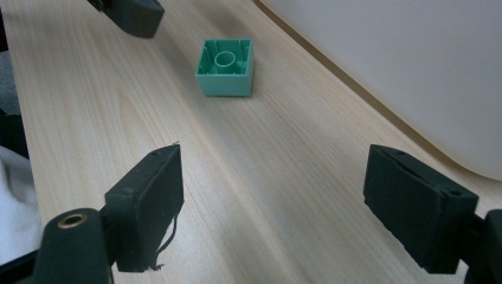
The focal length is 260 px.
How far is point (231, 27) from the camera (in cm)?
20.5
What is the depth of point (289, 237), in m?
0.13
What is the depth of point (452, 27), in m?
0.09
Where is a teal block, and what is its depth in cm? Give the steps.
Location: (225, 68)
Endpoints: (224, 39), (224, 95)
Size in pixels = 95 − 39 = 56 px
True size ≈ 3.6 cm
Distance = focal length × true size / size in pixels = 260 × 3.6 / 56 = 16.7 cm
